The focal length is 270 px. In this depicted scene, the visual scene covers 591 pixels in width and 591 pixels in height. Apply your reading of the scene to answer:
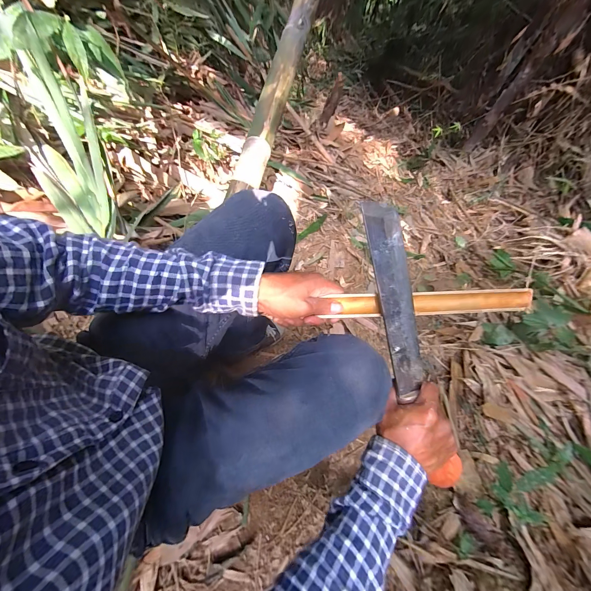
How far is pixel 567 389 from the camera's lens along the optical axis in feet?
2.95

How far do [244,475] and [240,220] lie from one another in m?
0.33

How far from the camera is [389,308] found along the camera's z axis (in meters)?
0.33

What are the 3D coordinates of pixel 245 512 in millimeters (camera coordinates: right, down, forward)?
(-107, 465, 582)

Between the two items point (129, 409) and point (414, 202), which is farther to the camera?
point (414, 202)

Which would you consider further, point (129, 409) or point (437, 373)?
point (437, 373)

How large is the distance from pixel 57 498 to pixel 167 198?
690 millimetres

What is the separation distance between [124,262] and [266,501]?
579mm

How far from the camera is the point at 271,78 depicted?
0.77 m

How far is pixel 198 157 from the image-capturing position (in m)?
1.06

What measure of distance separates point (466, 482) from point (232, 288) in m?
0.75

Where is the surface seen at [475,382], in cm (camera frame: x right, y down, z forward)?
(56.6, 27.4, 85.3)

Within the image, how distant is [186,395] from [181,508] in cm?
13.6

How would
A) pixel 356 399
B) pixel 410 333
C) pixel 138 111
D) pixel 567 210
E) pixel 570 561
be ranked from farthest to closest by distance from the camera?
pixel 567 210, pixel 138 111, pixel 570 561, pixel 410 333, pixel 356 399

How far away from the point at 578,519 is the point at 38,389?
1.12m

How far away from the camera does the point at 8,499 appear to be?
0.18 metres

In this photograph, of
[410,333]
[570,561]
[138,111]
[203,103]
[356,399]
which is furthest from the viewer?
[203,103]

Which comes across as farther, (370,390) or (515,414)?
(515,414)

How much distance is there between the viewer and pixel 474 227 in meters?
1.77

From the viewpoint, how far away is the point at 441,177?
94.77 inches

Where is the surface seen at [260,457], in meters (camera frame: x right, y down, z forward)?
(-0.040, 0.185, 0.310)

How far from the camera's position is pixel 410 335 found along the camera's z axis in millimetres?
347

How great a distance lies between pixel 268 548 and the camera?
544mm
